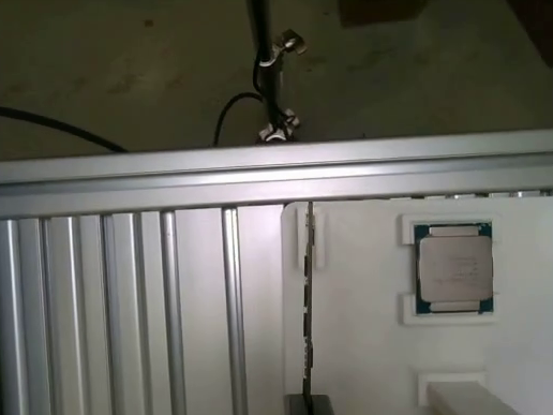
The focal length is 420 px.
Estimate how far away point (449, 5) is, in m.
1.124
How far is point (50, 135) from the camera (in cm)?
113.6
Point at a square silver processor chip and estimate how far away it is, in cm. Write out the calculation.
Position in the image: (454, 255)
Edges: (455, 226), (455, 311)
Size in the image = 311 − 226 = 85 px
Actual size ≈ 4.9 cm
Distance from the camera = focal length × actual size / size in the image = 420 × 4.9 / 85 = 24.2 cm
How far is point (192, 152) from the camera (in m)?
0.266
